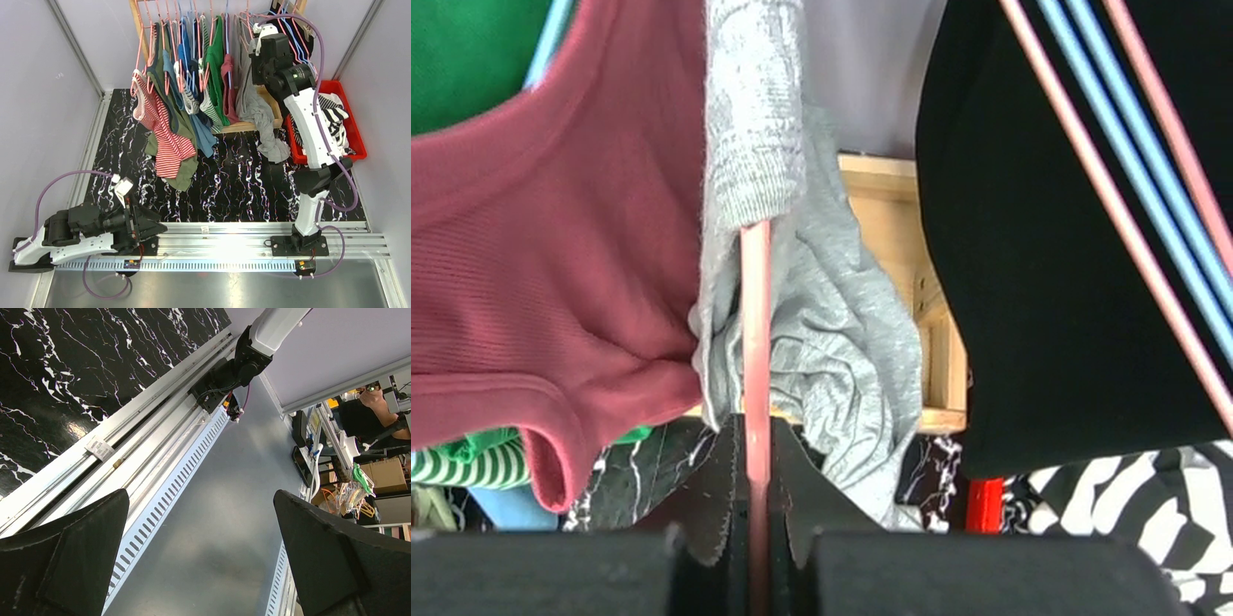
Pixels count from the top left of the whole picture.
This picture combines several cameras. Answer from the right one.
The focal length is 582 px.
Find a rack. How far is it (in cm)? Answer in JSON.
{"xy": [944, 375], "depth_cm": 48.6}
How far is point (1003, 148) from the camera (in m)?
0.294
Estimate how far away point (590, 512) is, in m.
0.490
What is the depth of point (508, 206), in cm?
16.7
